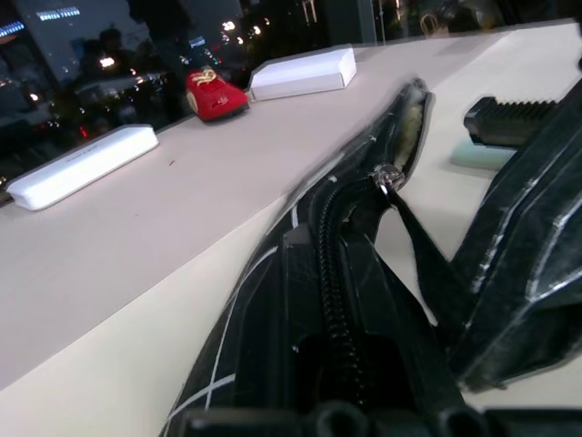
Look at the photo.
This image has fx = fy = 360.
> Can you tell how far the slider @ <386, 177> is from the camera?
About 10.5 cm
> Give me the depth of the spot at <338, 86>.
About 54.2 cm
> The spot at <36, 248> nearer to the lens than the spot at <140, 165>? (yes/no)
Yes
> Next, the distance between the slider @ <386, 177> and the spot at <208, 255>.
About 17.9 cm
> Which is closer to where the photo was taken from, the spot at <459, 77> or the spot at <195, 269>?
The spot at <195, 269>
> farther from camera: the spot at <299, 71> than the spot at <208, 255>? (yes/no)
Yes
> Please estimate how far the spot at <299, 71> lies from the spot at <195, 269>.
About 42.3 cm
